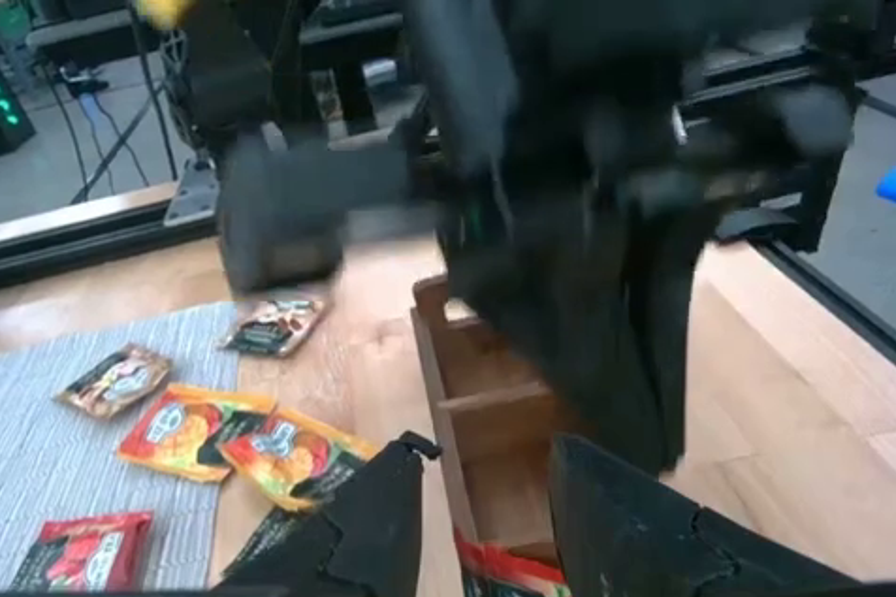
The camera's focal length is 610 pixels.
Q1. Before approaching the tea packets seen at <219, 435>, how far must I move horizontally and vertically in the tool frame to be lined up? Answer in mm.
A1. left: 128 millimeters, then down: 113 millimeters

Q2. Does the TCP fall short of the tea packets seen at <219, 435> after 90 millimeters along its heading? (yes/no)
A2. yes

